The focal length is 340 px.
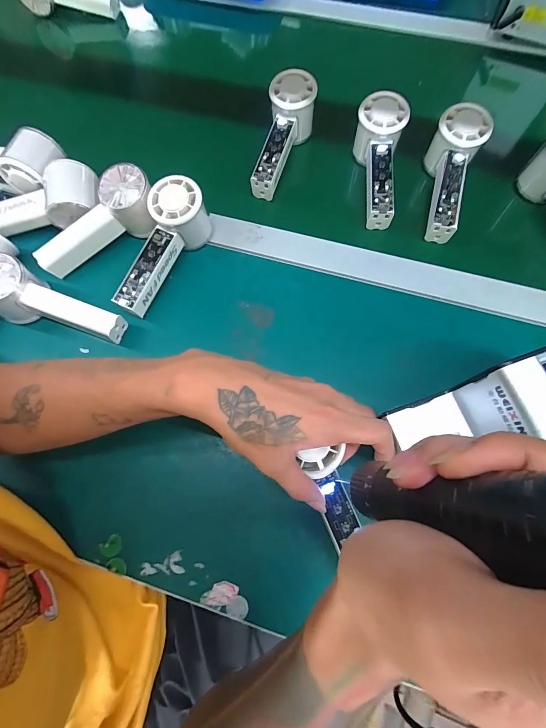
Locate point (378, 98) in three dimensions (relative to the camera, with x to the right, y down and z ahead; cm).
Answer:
(12.3, -30.9, 39.3)

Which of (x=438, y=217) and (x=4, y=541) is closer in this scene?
(x=4, y=541)

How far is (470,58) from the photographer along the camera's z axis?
0.535 meters

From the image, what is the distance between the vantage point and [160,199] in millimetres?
353

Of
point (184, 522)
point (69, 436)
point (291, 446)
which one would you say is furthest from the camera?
point (184, 522)

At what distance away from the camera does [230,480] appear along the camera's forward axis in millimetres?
322

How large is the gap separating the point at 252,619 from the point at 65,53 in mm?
916

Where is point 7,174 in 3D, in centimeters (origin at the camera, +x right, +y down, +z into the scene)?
(-31.1, -22.2, 39.6)

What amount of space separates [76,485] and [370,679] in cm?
30.0

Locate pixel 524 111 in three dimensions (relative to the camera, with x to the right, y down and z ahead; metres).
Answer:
(0.415, -0.417, 0.557)

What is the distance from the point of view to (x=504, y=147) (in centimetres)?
60.7

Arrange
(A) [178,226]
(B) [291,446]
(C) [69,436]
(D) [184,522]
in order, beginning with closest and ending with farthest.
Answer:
1. (B) [291,446]
2. (C) [69,436]
3. (D) [184,522]
4. (A) [178,226]

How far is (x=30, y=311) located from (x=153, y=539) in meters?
0.259

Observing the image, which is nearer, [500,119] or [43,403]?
[43,403]

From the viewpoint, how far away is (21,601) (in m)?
0.237

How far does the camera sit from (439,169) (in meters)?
0.408

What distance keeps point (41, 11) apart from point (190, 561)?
851 millimetres

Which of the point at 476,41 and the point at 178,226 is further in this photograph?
the point at 476,41

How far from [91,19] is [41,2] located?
7.4 centimetres

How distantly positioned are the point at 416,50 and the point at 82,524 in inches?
32.08

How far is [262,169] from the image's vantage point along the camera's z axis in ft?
1.324

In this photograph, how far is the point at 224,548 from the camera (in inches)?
11.97

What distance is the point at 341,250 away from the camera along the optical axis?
0.389 m
